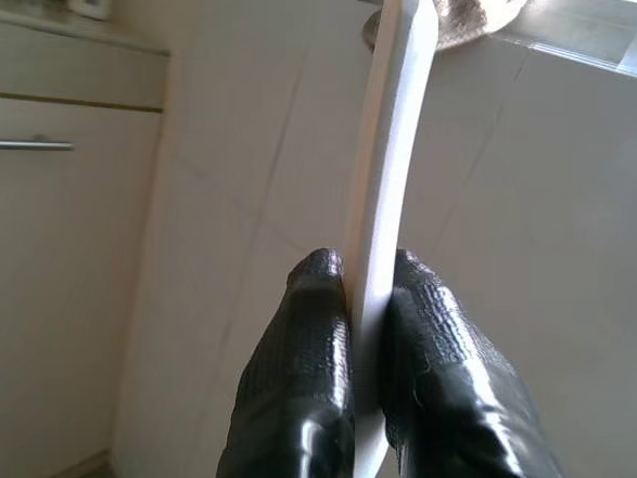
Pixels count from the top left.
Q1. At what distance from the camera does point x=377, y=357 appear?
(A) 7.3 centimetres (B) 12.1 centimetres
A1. (A) 7.3 centimetres

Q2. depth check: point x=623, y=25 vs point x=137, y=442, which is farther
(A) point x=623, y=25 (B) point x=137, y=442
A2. (B) point x=137, y=442

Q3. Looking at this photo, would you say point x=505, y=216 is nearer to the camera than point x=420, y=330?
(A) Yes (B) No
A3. (B) No

